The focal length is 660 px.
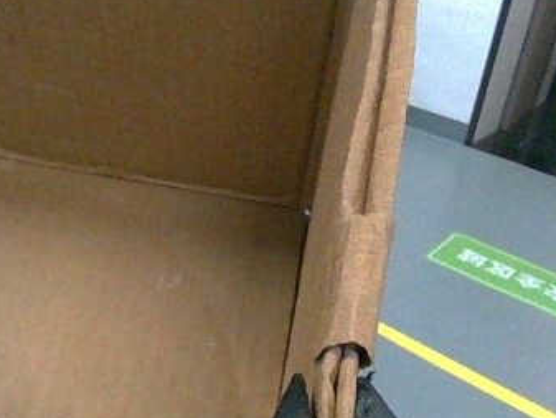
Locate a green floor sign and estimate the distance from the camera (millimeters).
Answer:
(540,289), 2080 millimeters

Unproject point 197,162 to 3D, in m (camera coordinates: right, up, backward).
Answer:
(-0.040, 0.023, -0.328)

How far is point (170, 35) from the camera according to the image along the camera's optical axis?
10.71 inches

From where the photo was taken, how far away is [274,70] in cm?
27.8

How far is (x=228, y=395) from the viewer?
0.276 meters

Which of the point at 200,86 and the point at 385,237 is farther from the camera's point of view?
the point at 200,86

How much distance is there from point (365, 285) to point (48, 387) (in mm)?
213

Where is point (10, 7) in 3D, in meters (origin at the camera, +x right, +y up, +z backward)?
(-0.109, 0.082, -0.272)

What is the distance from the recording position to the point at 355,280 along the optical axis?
103mm

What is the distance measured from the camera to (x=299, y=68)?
27.5 centimetres

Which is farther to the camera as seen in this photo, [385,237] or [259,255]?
[259,255]

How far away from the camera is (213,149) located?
31.9 centimetres

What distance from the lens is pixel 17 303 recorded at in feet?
0.977

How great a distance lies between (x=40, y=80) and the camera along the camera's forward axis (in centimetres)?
30.1

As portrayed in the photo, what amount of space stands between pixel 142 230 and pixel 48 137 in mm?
66

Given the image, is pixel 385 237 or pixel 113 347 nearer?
pixel 385 237

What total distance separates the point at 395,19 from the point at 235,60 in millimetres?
142

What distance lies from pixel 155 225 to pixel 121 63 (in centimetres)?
8.3
